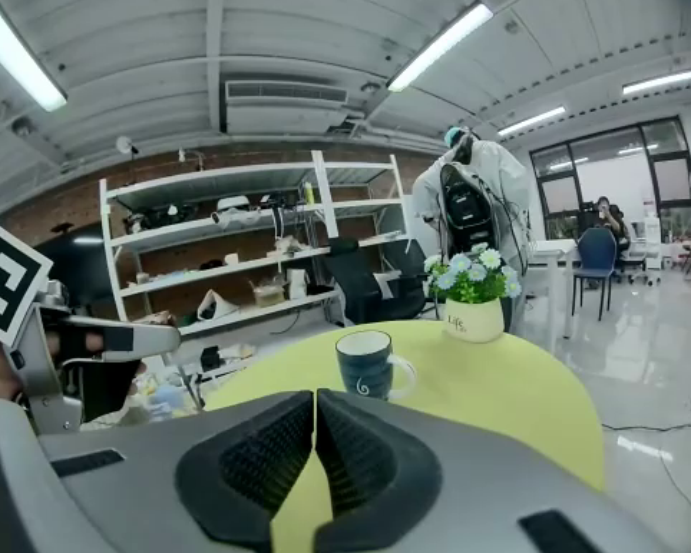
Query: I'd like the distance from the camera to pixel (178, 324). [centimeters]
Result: Maybe 157.7 centimeters.
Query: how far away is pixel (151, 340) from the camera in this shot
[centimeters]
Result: The camera is 13.8 centimeters from pixel (151, 340).
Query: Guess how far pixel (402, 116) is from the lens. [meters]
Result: Estimated at 3.167 meters.
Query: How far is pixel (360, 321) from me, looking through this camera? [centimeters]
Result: Maybe 171.3 centimeters.
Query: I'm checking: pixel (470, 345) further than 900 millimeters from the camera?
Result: nope
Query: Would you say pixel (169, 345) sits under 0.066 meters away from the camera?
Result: nope
